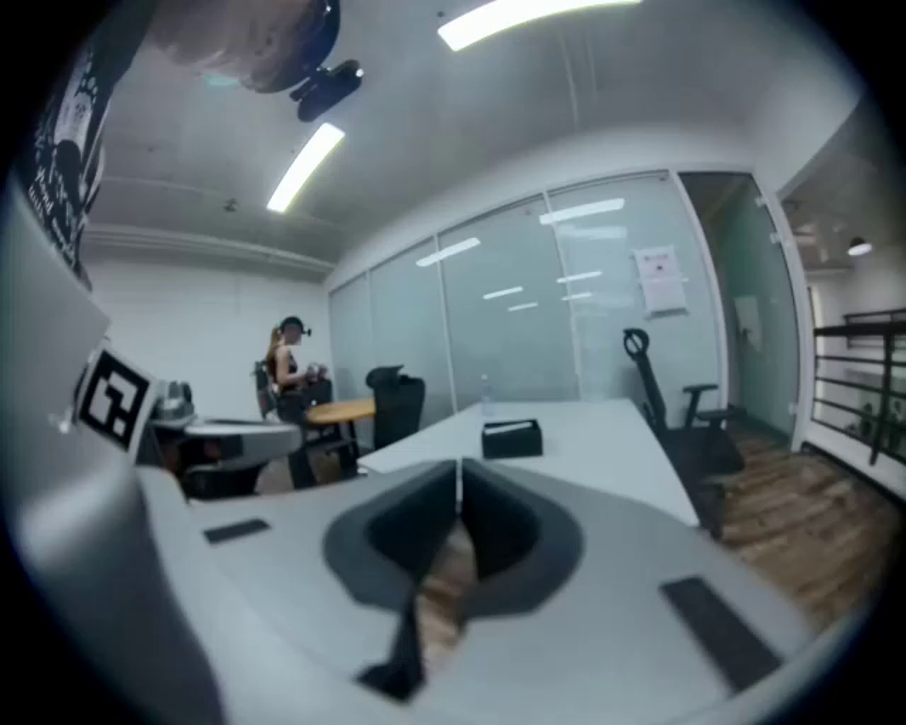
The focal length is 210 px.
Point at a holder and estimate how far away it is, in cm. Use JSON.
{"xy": [510, 441], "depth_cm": 65.2}
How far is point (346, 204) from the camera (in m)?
2.503
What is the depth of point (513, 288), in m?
1.643
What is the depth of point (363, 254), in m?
2.659
